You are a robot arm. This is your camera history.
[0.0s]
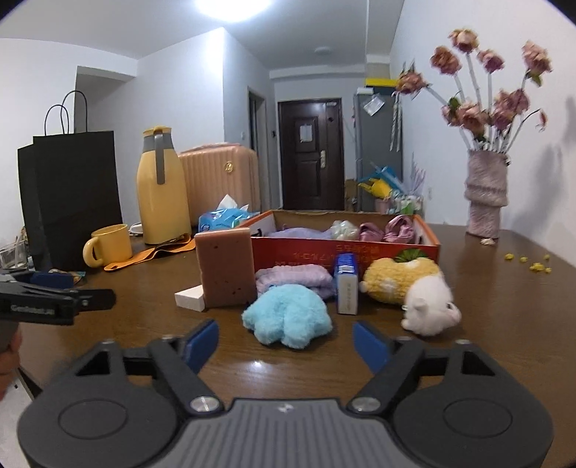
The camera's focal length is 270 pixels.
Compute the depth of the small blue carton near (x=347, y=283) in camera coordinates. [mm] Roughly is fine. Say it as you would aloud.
three hundred six millimetres
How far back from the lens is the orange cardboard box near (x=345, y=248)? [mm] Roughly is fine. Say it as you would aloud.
three hundred seventy-five millimetres
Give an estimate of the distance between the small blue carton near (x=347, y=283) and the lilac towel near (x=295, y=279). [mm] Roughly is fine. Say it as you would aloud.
sixty-seven millimetres
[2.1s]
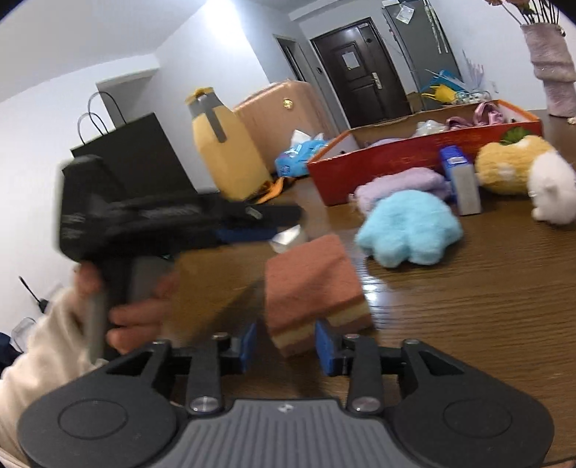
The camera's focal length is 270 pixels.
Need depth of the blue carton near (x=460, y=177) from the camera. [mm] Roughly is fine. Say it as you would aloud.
two hundred eighteen millimetres
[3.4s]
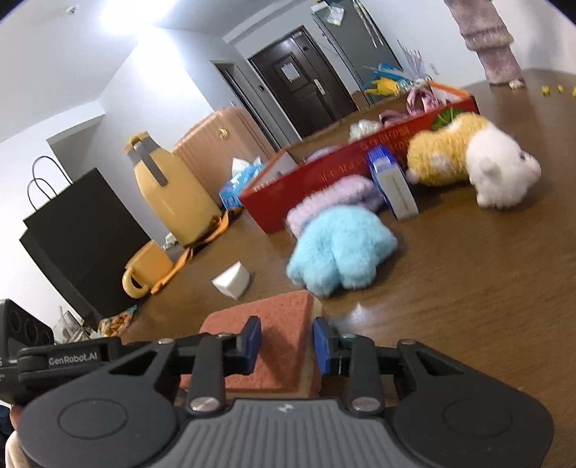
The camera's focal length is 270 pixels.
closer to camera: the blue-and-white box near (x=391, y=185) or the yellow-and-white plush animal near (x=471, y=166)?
the yellow-and-white plush animal
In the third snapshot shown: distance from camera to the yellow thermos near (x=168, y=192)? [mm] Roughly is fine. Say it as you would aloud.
six hundred eleven millimetres
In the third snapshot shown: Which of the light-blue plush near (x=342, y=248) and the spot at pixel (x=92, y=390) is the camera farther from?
the light-blue plush near (x=342, y=248)
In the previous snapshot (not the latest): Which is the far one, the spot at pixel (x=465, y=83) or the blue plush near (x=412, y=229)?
the spot at pixel (x=465, y=83)
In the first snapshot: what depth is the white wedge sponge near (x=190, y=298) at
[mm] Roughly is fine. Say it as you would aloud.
three hundred thirty-six millimetres
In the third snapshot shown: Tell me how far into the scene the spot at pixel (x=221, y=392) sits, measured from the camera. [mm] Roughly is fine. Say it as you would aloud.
fifty-nine millimetres
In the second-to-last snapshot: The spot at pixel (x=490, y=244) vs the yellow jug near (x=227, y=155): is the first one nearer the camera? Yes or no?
yes
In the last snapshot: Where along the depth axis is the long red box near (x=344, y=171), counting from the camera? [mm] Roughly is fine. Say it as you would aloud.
three hundred fourteen millimetres
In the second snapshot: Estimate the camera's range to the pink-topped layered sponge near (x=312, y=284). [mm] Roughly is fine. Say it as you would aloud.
one hundred eighty-five millimetres
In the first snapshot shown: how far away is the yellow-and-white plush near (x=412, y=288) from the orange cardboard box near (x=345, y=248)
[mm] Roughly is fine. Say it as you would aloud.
one hundred sixteen millimetres
